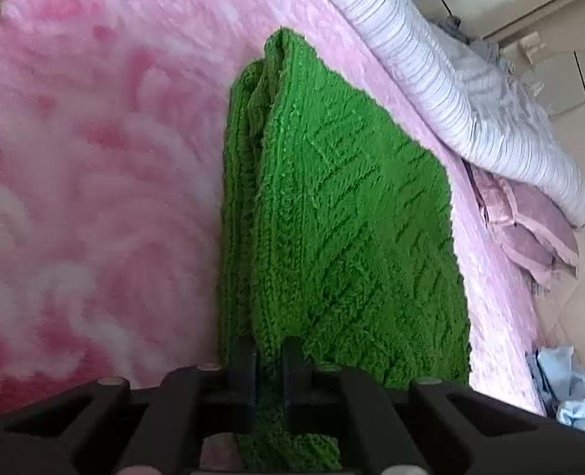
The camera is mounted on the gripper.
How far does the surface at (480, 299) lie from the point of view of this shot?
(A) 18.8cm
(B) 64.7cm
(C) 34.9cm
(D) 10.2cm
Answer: B
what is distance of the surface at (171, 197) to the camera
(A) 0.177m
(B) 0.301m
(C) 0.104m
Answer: A
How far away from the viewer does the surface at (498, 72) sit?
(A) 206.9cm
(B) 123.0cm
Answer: B
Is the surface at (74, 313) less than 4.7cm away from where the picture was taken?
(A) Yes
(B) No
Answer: B
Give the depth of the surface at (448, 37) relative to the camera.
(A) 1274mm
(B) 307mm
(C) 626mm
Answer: A
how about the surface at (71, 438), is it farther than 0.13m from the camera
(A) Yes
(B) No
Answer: B
